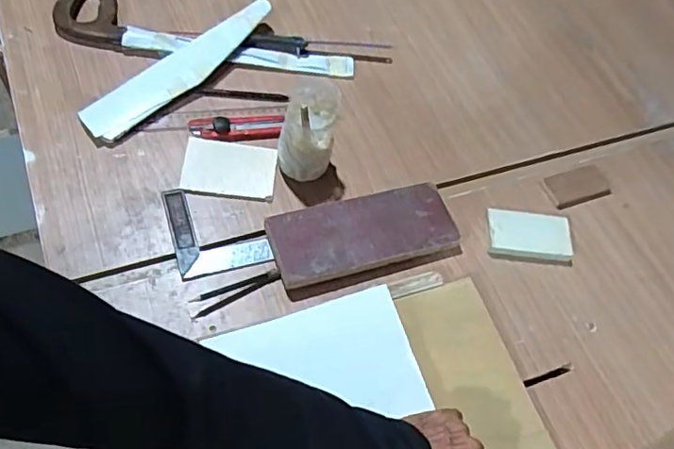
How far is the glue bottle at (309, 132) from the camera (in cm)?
64.5
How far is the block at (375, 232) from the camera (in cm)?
63.3
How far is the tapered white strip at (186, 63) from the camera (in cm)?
71.1
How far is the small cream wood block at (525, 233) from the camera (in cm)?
66.0
